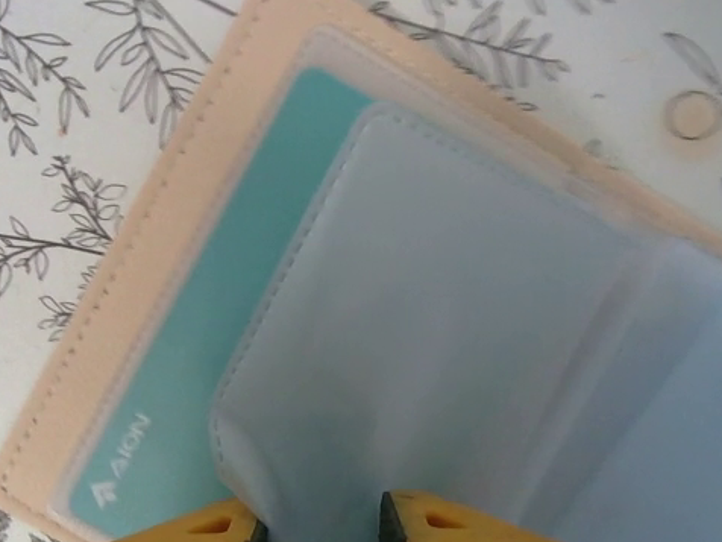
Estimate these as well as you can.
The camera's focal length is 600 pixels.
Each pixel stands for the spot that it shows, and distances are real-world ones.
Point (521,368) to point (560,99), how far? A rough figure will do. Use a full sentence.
The vector from point (521,368) to point (560,99) has a length of 5 cm.
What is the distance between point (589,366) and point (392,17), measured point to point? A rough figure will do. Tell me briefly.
The Euclidean distance from point (589,366) to point (392,17) measures 7 cm.
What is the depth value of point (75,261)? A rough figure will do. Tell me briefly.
The distance between the lens and point (75,261) is 10 cm.
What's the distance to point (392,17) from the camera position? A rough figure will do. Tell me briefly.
Point (392,17) has a depth from the camera of 10 cm.
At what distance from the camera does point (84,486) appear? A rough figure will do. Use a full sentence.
Relative to the camera, point (84,486) sits at a depth of 10 cm.
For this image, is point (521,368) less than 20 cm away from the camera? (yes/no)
Yes.
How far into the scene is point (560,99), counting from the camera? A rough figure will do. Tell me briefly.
Point (560,99) appears at a camera distance of 10 cm.
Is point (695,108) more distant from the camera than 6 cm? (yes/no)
Yes.
